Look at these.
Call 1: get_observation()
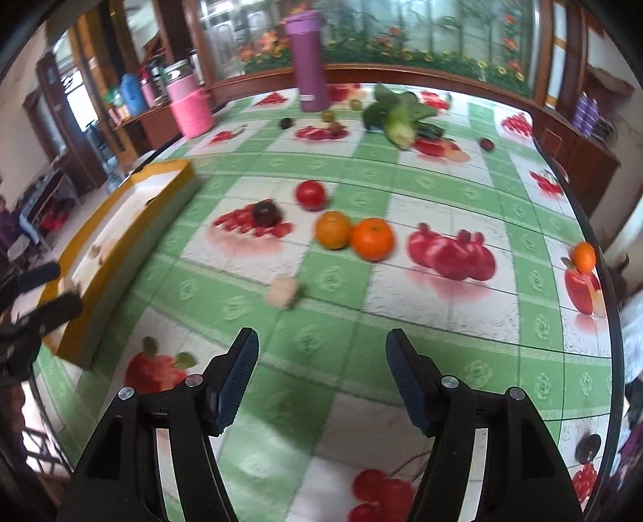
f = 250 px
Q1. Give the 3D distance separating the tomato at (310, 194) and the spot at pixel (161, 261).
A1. 17.6 cm

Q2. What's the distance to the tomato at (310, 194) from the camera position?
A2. 22.4 cm

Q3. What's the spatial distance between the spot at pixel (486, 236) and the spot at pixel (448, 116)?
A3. 32.9 cm

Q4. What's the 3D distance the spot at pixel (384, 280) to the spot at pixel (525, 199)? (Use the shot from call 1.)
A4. 24.2 cm

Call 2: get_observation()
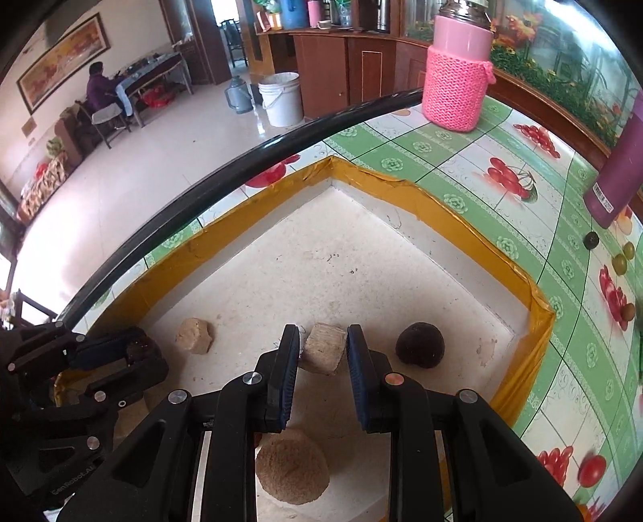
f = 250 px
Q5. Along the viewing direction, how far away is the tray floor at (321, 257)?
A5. 16.1 cm

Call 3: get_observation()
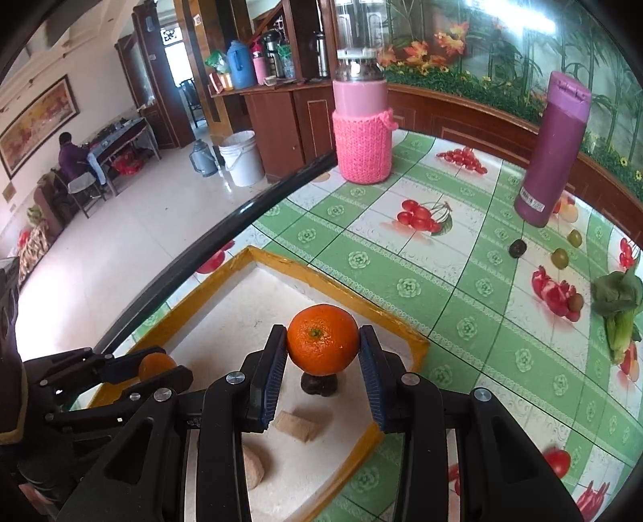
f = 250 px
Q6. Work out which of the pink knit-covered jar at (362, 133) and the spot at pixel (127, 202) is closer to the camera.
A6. the pink knit-covered jar at (362, 133)

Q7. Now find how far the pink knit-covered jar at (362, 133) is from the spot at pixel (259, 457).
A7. 34.0 cm

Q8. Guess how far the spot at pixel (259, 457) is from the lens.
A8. 13.9 cm

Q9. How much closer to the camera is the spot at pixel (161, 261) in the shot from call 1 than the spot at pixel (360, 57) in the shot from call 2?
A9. 64.3 cm

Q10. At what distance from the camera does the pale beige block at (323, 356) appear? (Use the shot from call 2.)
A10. 11.1 cm

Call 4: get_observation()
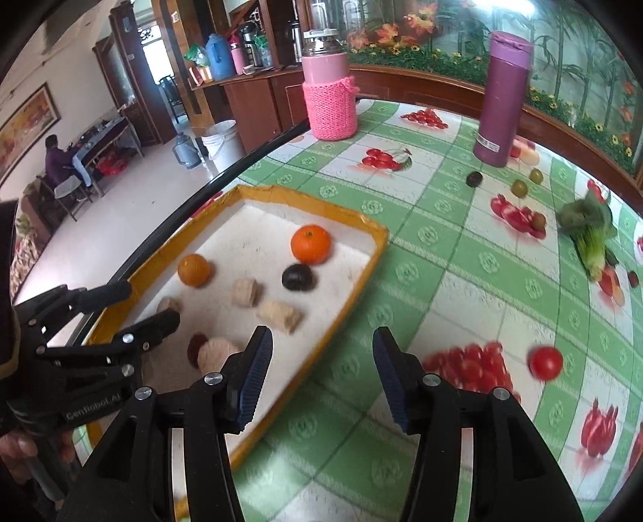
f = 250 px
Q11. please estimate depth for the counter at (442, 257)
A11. 20.9 cm

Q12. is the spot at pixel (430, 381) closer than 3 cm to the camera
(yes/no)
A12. no

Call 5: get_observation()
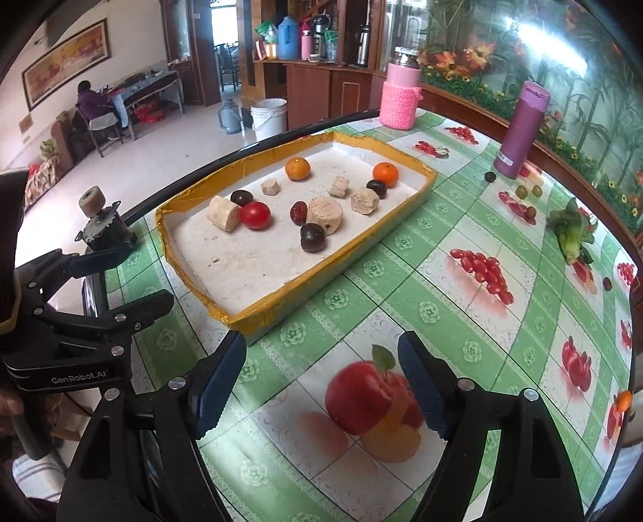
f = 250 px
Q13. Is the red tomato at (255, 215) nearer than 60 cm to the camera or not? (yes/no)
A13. yes

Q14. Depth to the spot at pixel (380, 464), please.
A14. 13.3 cm

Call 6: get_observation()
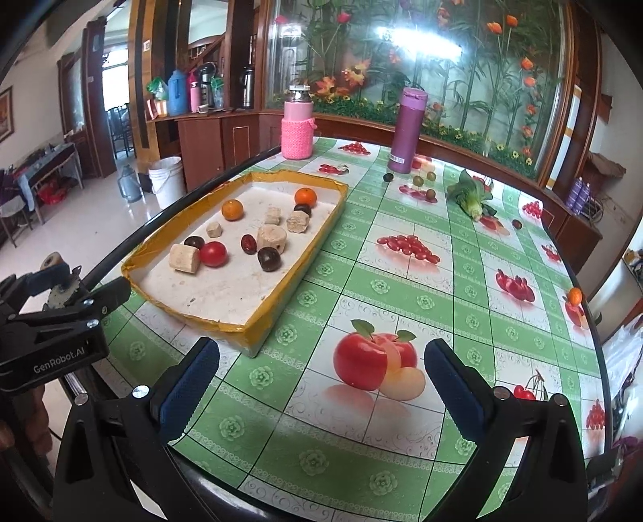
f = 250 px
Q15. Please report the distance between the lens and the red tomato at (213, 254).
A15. 26.6 cm

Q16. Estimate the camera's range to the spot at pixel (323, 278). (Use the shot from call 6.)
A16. 28.2 cm

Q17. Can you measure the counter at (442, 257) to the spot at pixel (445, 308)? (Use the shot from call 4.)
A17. 5.2 cm

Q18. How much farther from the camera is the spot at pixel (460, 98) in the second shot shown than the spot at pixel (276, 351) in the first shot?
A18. 2.7 cm

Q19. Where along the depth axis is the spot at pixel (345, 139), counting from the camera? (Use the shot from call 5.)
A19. 34.5 cm

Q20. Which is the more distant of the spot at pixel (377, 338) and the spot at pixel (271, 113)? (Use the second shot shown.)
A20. the spot at pixel (271, 113)

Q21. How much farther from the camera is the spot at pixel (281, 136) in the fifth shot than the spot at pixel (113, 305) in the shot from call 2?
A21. 27.1 cm

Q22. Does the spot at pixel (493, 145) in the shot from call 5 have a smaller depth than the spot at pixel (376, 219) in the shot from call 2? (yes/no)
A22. no

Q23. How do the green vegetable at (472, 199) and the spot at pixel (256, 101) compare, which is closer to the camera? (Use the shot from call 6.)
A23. the green vegetable at (472, 199)

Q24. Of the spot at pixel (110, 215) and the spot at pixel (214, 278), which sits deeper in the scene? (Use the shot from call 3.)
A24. the spot at pixel (110, 215)

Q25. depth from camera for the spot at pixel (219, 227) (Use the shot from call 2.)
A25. 14.5 cm

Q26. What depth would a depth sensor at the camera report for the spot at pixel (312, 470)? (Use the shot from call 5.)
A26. 13.1 cm

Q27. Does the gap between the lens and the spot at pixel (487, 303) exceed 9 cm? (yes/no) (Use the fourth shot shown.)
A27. yes

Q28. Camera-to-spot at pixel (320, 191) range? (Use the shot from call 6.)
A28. 39.1 cm

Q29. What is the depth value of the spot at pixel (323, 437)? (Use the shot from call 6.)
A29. 15.8 cm

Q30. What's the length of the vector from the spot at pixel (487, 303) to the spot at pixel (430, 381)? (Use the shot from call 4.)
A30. 14.9 cm

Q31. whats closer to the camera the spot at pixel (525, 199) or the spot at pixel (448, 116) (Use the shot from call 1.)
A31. the spot at pixel (525, 199)

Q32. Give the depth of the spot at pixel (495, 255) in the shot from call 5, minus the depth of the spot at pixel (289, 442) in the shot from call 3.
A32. 10.4 cm

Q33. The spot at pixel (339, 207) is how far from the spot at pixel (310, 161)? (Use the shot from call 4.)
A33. 16.8 cm

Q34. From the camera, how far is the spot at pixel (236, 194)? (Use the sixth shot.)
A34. 39.5 cm

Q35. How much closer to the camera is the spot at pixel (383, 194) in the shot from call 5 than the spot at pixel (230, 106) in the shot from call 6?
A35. 101.1 cm

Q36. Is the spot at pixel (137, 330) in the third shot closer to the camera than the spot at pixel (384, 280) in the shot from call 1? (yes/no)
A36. no

